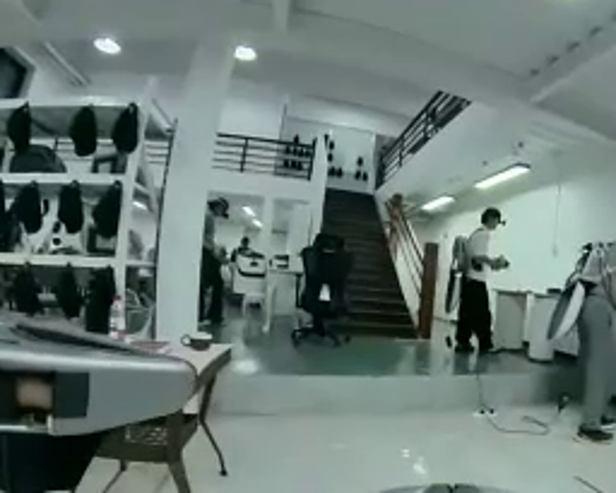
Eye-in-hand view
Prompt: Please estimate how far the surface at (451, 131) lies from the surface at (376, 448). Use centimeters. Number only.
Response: 345.3

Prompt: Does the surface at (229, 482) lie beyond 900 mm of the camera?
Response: Yes.

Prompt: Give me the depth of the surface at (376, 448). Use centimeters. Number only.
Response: 190.6

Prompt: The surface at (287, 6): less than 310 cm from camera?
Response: Yes.

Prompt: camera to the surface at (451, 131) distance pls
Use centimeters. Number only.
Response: 391.4

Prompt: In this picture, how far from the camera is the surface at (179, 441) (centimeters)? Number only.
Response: 119.0

